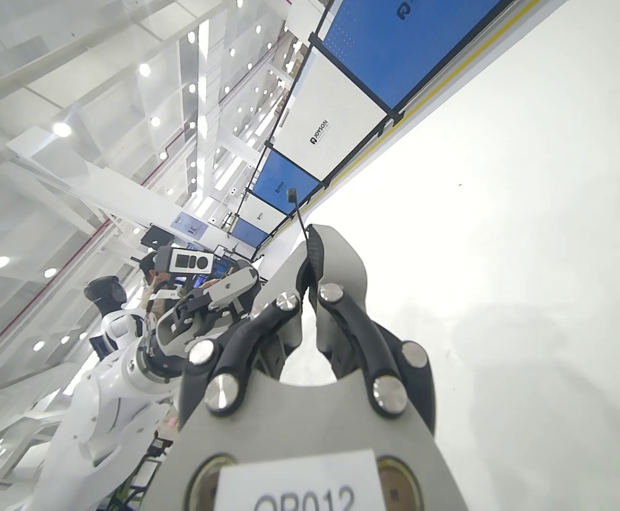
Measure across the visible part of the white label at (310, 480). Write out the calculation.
Physical size ~ 3.4 cm
Opposite edges: (218, 480), (379, 480)
Size in the image = 379 - 218 = 161 px
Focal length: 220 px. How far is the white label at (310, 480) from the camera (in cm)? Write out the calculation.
Depth = focal length * physical size / size in the image = 220 * 3.4 / 161 = 4.6 cm
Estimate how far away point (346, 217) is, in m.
0.485
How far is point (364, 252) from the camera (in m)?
0.345
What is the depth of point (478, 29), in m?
1.584
